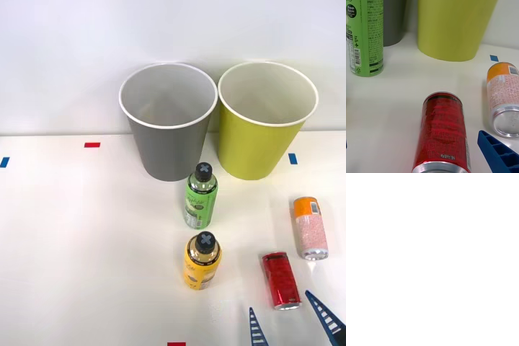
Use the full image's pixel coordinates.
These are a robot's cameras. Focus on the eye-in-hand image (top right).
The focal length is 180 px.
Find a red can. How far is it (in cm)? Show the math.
Position in the image: (442, 139)
Opposite edges: (418, 141), (468, 149)
Size in the image = √((468 - 418)² + (149 - 141)²) = 51 px
Physical size ≈ 4.7 cm
Depth = focal length × physical size / size in the image = 180 × 4.7 / 51 = 16.6 cm
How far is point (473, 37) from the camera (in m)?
0.399
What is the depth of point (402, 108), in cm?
27.1
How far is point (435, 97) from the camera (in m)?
0.217
